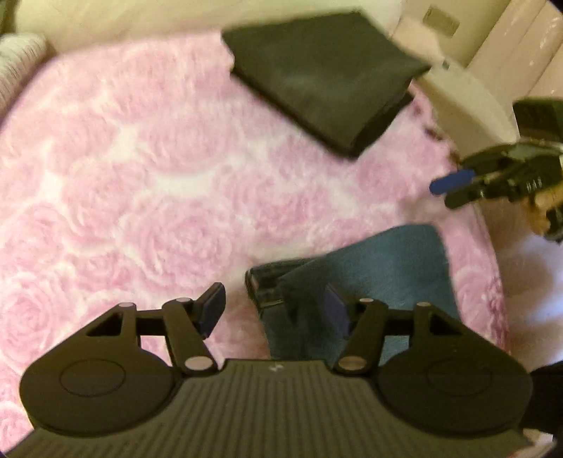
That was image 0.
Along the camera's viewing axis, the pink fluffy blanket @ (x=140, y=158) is 311 millimeters out.
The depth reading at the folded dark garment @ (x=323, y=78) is 326 millimeters.
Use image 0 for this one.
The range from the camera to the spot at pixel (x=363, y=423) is 39 millimeters.
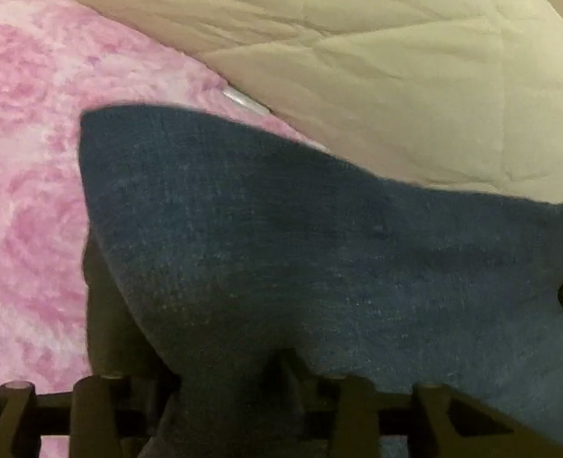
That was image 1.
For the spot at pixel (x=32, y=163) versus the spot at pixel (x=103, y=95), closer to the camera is the spot at pixel (x=32, y=163).
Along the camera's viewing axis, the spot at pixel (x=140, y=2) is 367 millimeters out.
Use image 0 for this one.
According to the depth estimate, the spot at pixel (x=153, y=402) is 43 millimeters from the camera.
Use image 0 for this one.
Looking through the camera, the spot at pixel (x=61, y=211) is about 256 millimeters away.
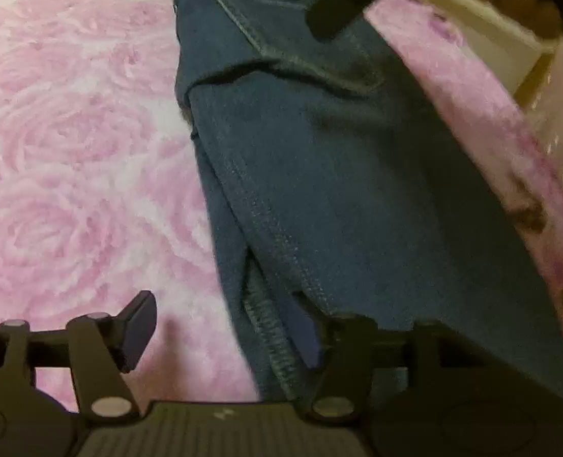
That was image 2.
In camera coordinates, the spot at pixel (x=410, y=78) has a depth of 315 millimeters.
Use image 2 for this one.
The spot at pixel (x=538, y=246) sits 263 millimeters from the camera.
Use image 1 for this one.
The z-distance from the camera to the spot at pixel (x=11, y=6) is 300 millimeters.
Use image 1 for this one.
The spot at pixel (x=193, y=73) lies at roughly 375 millimeters from the camera.
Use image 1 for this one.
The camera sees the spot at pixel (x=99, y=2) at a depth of 357 millimeters.
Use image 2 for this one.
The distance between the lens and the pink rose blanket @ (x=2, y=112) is 236 millimeters.
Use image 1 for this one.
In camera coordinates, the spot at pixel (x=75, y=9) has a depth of 337 millimeters.
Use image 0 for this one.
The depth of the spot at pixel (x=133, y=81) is 368 millimeters.
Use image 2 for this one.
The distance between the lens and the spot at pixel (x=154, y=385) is 159 millimeters.
